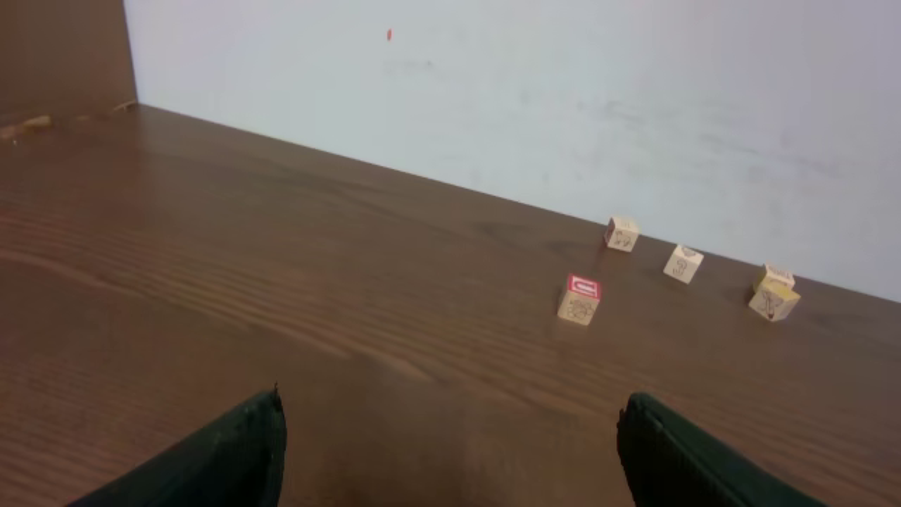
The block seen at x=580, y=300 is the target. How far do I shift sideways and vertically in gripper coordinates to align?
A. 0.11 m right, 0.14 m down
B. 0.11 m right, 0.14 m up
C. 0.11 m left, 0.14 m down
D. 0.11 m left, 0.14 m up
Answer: A.
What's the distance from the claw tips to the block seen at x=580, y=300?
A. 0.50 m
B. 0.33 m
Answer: B.
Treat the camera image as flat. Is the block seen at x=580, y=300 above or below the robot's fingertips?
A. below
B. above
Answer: B.
